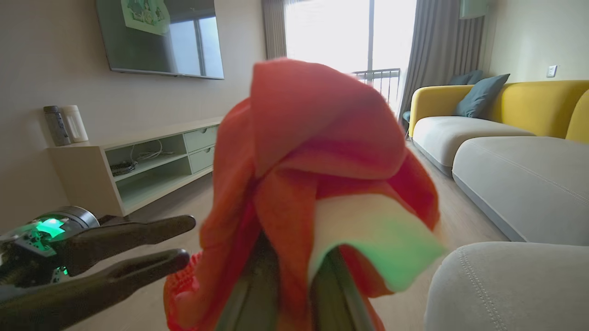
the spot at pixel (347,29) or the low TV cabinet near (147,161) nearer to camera the low TV cabinet near (147,161)
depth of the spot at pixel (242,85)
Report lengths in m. 2.91 m
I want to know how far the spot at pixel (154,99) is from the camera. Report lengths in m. 1.71 m
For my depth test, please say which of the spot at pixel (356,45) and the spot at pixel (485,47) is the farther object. the spot at pixel (356,45)
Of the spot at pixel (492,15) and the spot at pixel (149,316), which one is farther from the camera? the spot at pixel (492,15)
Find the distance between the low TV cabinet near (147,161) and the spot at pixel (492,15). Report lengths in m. 3.79 m
